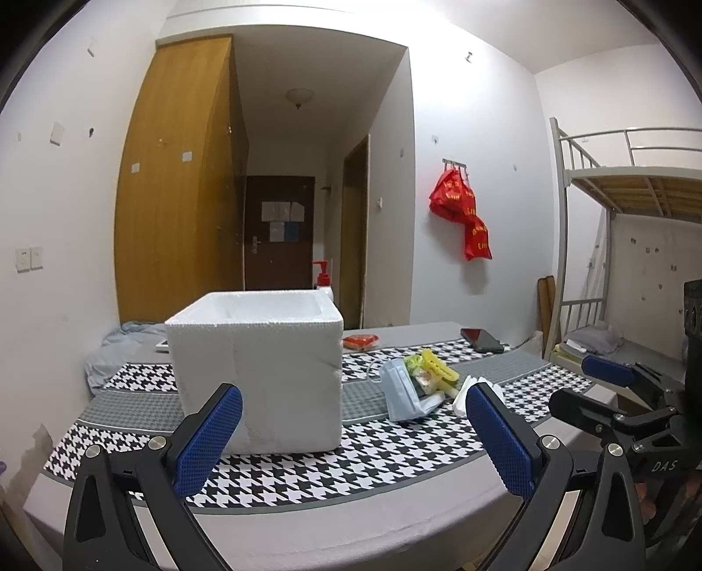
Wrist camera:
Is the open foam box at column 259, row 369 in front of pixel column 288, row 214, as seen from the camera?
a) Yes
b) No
a
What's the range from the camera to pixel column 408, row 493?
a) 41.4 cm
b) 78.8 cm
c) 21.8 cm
c
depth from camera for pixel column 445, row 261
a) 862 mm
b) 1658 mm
b
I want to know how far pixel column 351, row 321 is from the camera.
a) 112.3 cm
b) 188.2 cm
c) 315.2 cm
c
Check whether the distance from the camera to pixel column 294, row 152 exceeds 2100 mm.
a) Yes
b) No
a
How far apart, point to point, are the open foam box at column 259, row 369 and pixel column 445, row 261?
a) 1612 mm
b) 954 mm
a
